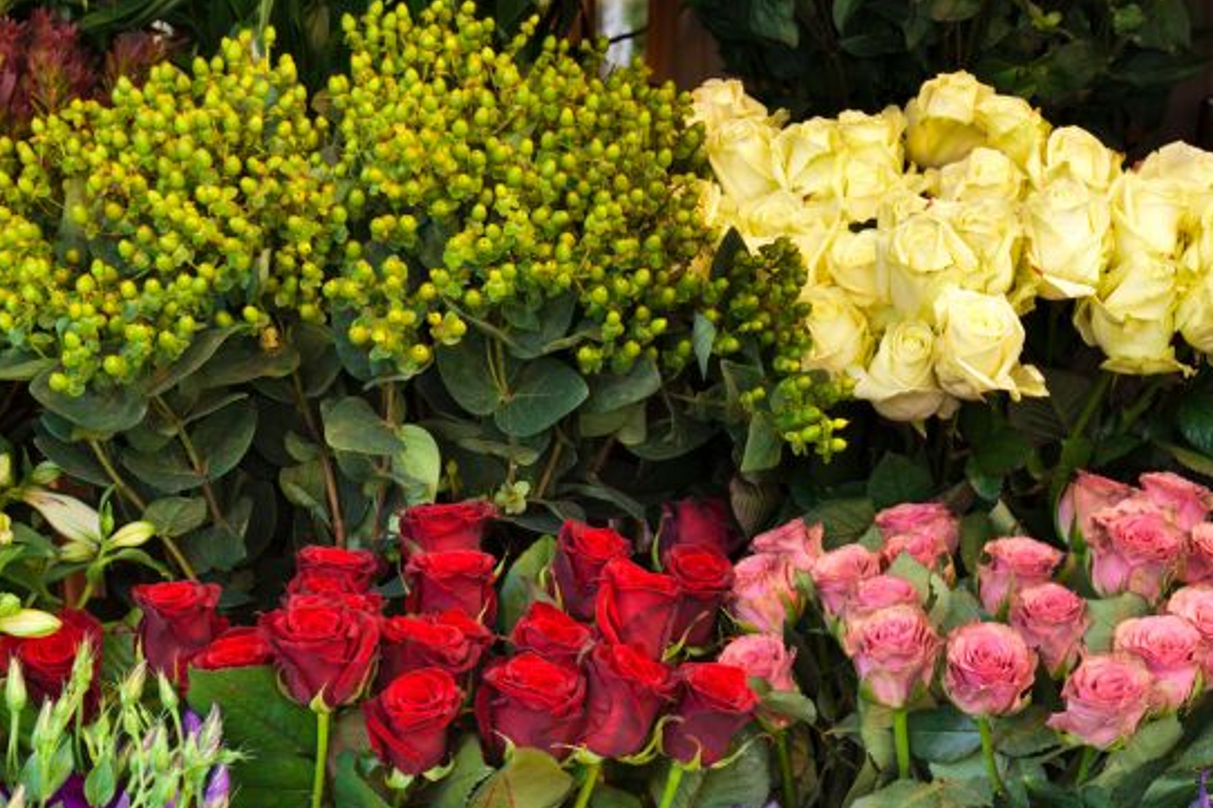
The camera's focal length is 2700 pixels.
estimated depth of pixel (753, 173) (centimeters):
146.8
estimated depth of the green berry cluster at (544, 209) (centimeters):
132.6
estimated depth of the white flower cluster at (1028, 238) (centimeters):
140.4
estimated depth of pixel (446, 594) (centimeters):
122.4
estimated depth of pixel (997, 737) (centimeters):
125.2
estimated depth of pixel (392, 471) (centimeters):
135.6
